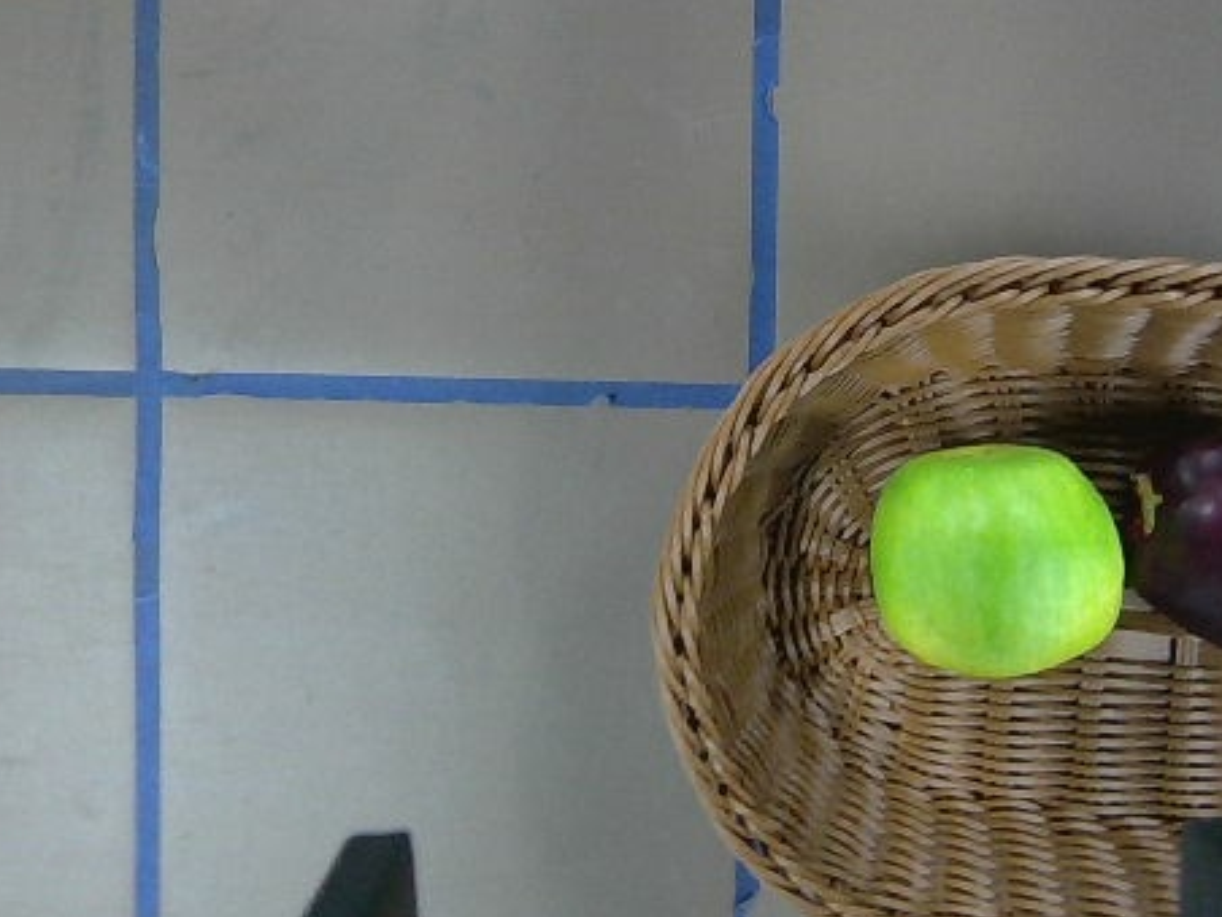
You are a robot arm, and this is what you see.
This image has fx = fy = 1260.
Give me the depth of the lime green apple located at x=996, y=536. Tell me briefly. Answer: 38.9 cm or so.
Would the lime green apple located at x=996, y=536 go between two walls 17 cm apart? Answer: Yes
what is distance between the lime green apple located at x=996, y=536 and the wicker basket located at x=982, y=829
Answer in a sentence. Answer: They're about 13.3 cm apart.
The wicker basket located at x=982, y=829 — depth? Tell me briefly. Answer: 45.7 cm or so.
